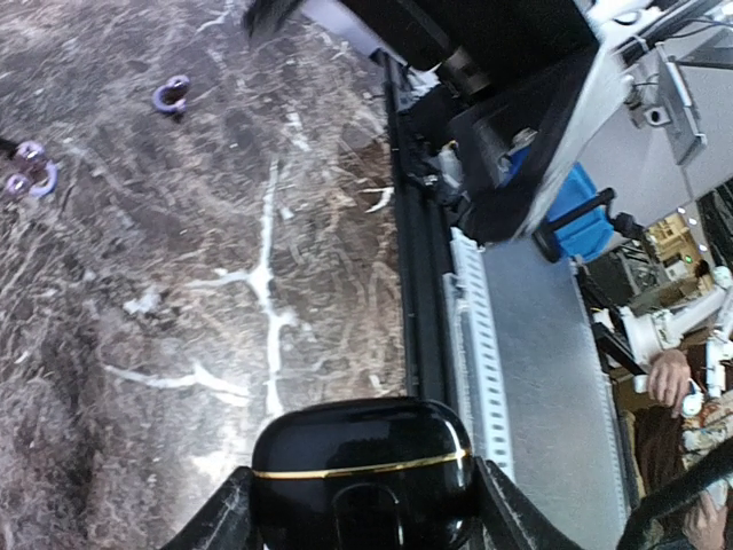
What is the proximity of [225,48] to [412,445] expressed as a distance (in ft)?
1.123

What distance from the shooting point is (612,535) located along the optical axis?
1.226ft

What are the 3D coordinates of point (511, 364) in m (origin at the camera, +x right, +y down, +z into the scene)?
(0.151, 0.086, 0.358)

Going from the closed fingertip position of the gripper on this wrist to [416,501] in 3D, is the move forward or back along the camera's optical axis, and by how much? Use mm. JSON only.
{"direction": "back", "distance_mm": 19}

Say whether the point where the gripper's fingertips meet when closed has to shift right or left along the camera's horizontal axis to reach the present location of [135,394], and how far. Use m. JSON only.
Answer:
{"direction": "left", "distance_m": 0.096}

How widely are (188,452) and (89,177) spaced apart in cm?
14.5

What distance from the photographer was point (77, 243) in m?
0.152

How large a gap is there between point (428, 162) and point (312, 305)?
260 millimetres

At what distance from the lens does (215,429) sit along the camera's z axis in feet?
0.529

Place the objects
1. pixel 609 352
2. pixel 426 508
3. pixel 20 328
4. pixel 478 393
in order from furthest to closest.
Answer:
pixel 609 352, pixel 478 393, pixel 20 328, pixel 426 508

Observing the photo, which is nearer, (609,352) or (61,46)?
(61,46)

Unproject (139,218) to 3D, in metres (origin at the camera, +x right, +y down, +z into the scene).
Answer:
(-0.112, -0.030, 0.180)

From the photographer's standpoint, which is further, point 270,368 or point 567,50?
point 270,368

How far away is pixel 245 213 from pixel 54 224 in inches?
4.47

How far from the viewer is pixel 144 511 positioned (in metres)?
0.122

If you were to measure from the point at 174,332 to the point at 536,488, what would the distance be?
0.327 m

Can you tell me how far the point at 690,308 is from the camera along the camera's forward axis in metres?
0.694

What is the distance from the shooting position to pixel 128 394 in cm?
14.2

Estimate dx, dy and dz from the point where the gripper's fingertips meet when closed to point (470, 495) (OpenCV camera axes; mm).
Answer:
(23, -5, -15)

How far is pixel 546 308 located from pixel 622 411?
0.952 ft

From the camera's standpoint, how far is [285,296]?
22.4 centimetres

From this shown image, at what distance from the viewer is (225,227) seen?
0.215m

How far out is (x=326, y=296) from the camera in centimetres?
24.5

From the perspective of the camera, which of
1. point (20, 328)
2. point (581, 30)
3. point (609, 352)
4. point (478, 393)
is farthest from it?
point (609, 352)

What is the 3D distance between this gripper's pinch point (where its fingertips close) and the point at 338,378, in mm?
129

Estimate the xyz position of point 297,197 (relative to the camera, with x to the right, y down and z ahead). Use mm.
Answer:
(-41, -55, 267)

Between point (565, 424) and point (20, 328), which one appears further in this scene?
point (565, 424)
